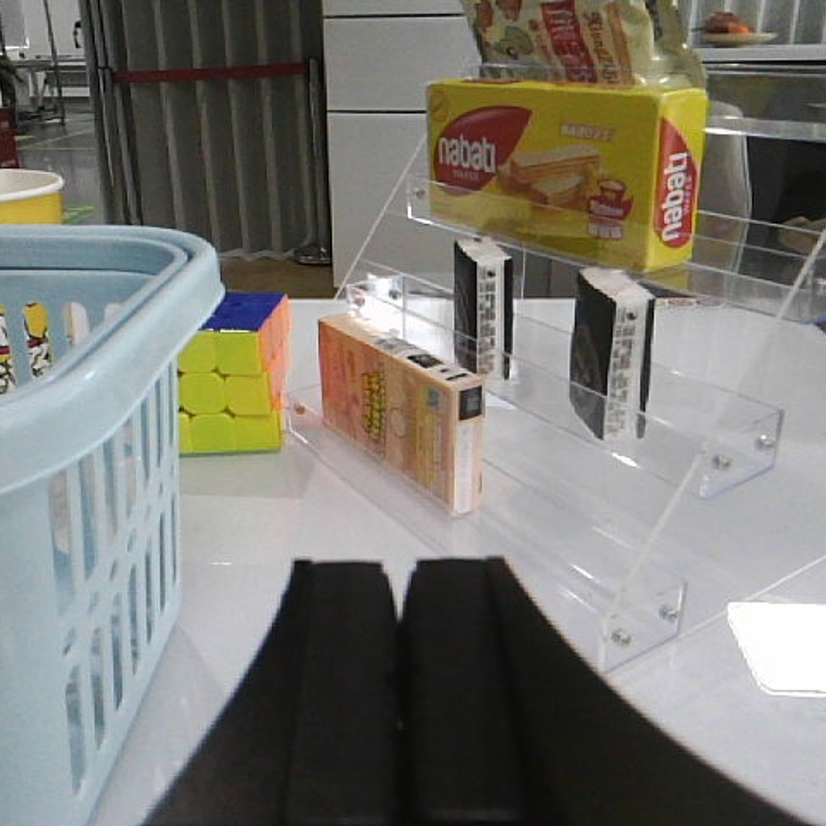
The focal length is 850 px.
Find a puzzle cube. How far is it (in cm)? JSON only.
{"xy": [231, 369], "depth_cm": 55.1}
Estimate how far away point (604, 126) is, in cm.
44.3
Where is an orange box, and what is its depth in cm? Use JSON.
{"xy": [401, 412], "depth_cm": 51.2}
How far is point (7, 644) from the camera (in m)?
0.237
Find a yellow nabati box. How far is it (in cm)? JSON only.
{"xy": [561, 145], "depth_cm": 47.2}
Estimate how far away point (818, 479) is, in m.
0.543
